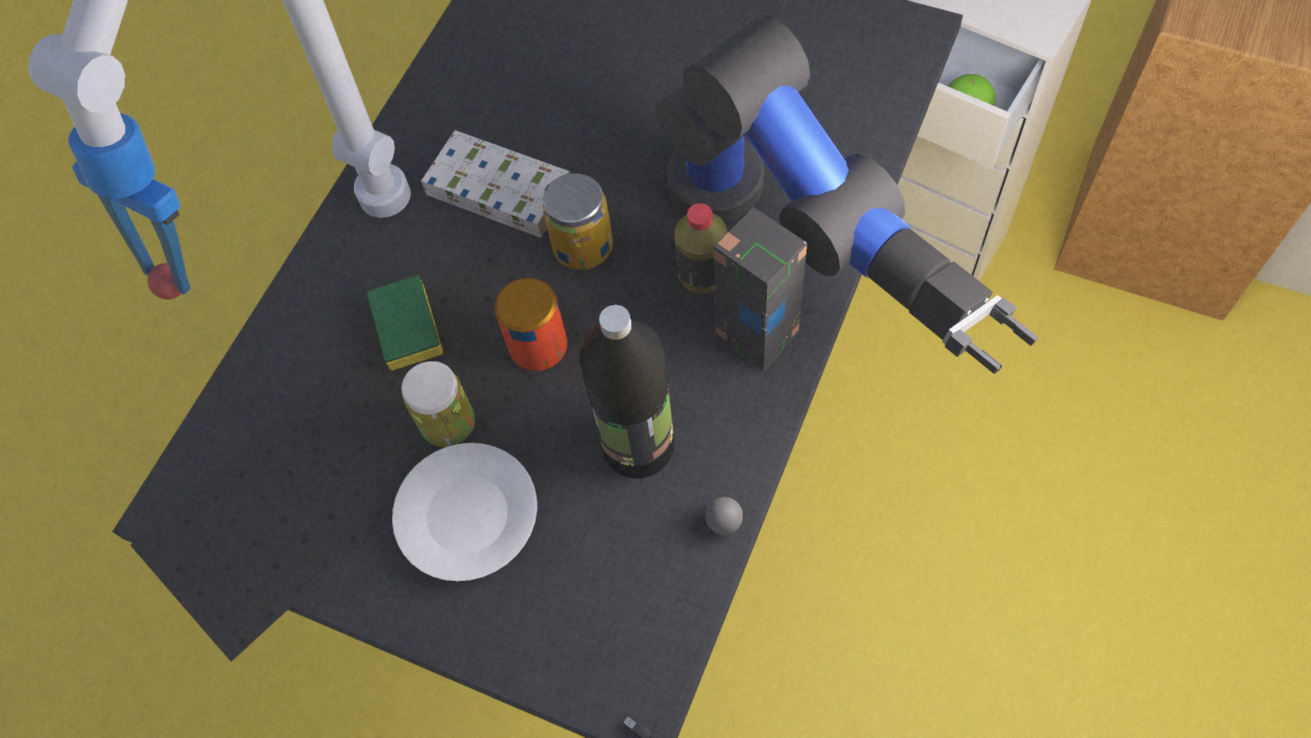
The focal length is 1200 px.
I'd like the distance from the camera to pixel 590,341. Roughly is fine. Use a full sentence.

The camera is separated from pixel 590,341 by 1.2 metres.

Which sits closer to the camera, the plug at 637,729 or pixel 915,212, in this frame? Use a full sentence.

In the comparison between the plug at 637,729 and pixel 915,212, the closer to the camera is the plug at 637,729.

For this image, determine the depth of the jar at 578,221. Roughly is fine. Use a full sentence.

The jar at 578,221 lies at roughly 1.5 metres from the camera.

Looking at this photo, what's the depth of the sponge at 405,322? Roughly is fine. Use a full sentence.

The depth of the sponge at 405,322 is 1.5 metres.

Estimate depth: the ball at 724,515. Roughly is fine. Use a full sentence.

In camera coordinates, the ball at 724,515 has a depth of 1.4 metres.

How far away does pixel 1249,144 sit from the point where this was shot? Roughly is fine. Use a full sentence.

Pixel 1249,144 sits 2.0 metres from the camera.

